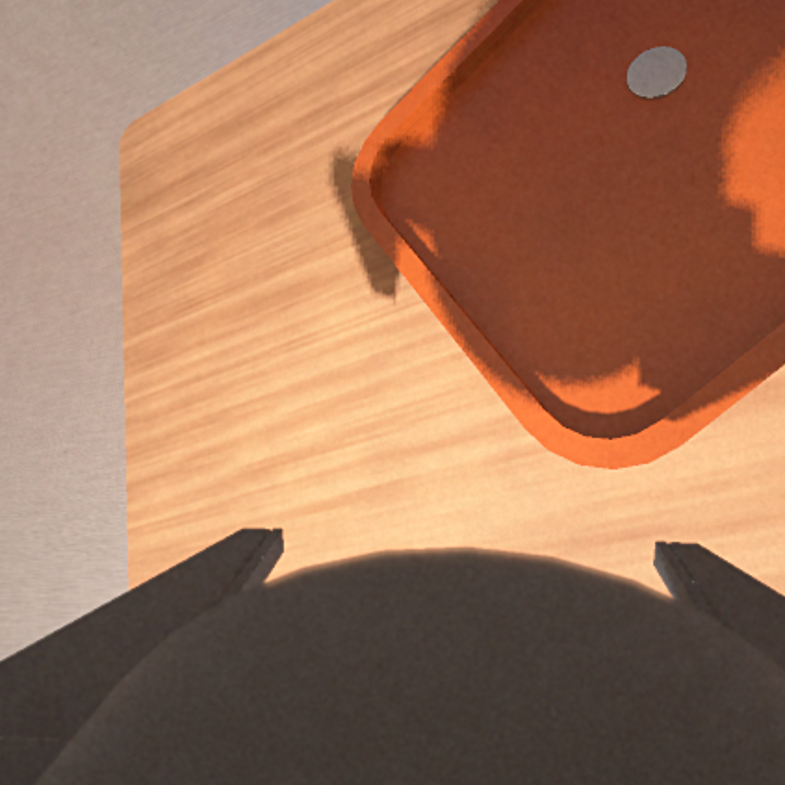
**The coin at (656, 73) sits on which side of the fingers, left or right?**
right

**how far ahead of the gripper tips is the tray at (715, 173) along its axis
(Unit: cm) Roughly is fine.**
7

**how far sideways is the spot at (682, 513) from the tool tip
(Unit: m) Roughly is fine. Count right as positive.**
0.06

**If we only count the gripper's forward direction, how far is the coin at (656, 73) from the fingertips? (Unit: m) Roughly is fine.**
0.08

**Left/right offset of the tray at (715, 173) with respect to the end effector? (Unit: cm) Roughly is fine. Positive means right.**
7

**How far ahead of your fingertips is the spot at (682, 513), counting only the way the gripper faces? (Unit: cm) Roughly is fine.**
4

